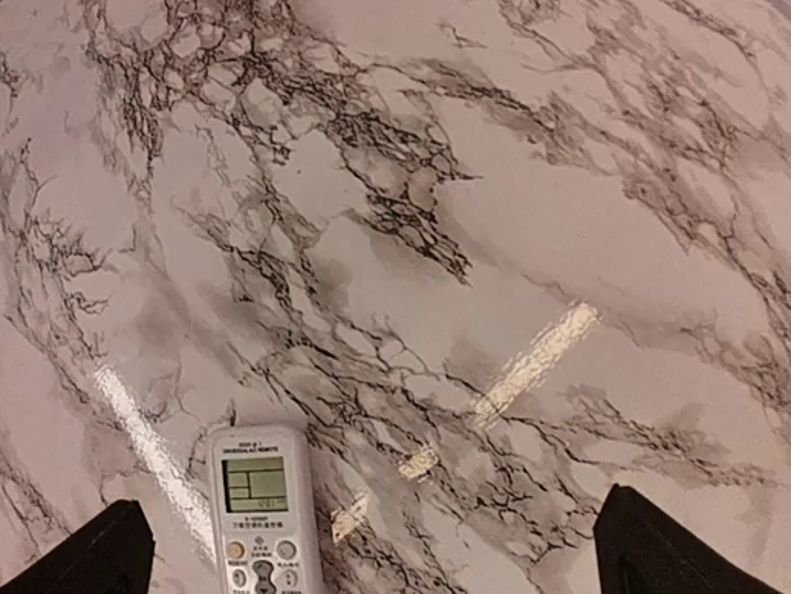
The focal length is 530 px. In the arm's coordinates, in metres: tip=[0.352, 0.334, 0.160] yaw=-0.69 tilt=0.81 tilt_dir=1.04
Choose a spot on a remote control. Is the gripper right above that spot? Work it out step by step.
Remote control: pixel (270, 565)
Where the gripper would land: (420, 479)
Gap right in the picture: about -0.066 m
Gap up in the picture: about -0.041 m
Picture right, in the arm's axes = (cos(yaw), sin(yaw)) = (cos(-0.69), sin(-0.69)) = (0.771, -0.637)
Picture up, in the arm's axes = (-sin(yaw), cos(yaw)) = (0.637, 0.771)
Move = gap right * picture right + gap up * picture up = -0.066 * (0.771, -0.637) + (-0.041) * (0.637, 0.771) = (-0.077, 0.010) m
New position = tip + move = (0.352, 0.334) + (-0.077, 0.010) = (0.275, 0.344) m
Distance to move = sqrt((-0.077)^2 + 0.010^2) = 0.078 m
Lined up (within 0.02 m)? 0.078 >= 0.02, so no
